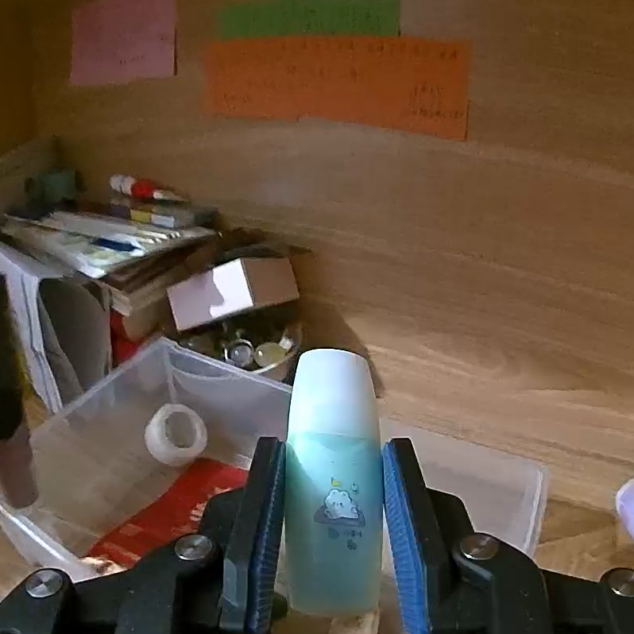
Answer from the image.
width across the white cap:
0.023 m
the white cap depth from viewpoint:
0.129 m
